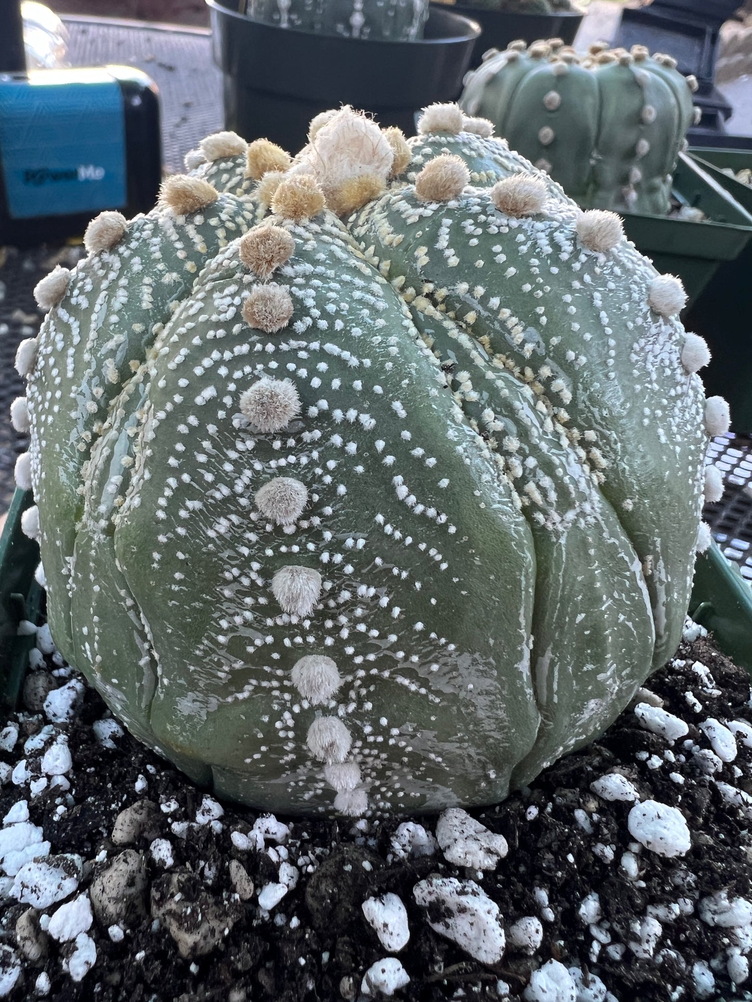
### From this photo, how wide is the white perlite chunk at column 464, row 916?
That'd be about 0.007 m.

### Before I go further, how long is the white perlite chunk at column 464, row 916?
Best guess, 0.013 m.

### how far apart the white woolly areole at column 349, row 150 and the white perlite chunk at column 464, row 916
Straight line: 0.090 m.

